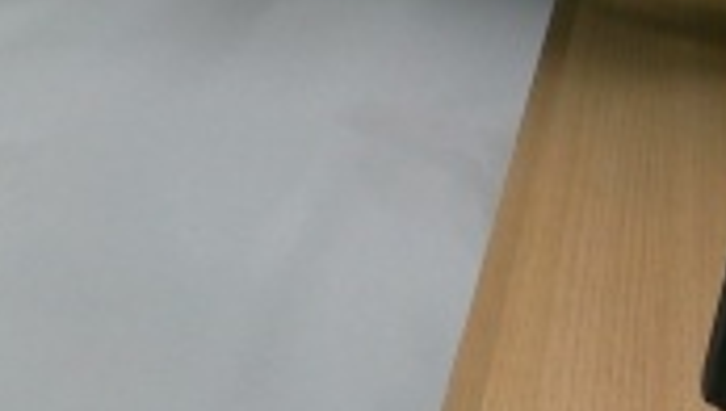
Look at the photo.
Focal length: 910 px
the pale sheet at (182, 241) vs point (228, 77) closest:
pale sheet at (182, 241)
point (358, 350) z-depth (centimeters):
20.0
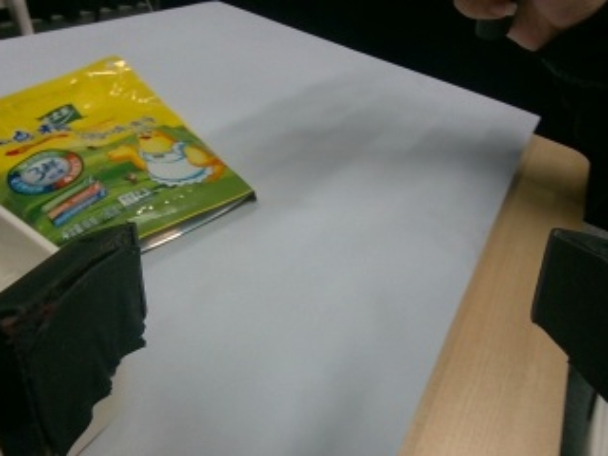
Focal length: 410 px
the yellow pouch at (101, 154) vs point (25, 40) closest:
yellow pouch at (101, 154)
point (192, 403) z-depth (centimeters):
18.1
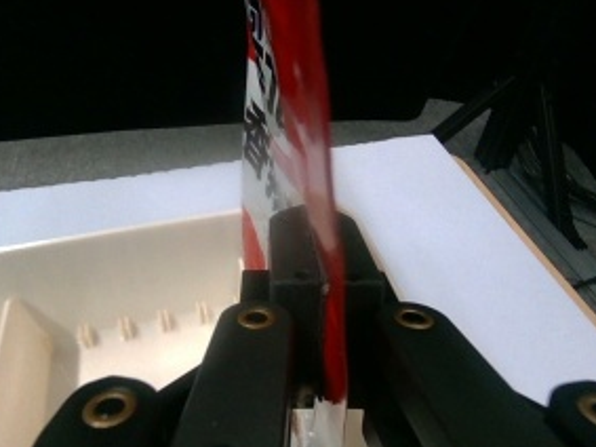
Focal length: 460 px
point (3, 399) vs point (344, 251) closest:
point (344, 251)
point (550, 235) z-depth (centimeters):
127.3
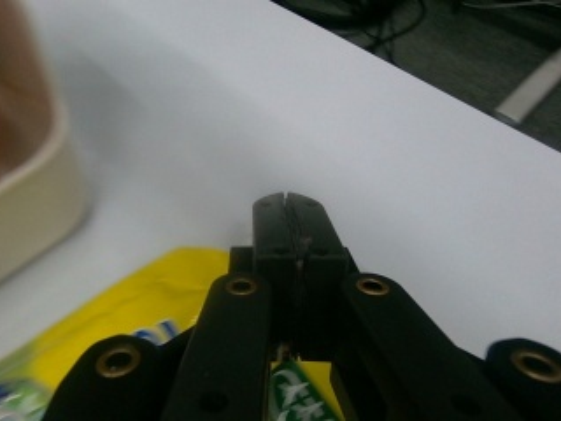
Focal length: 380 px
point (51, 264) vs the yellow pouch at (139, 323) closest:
yellow pouch at (139, 323)
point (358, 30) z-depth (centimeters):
135.5
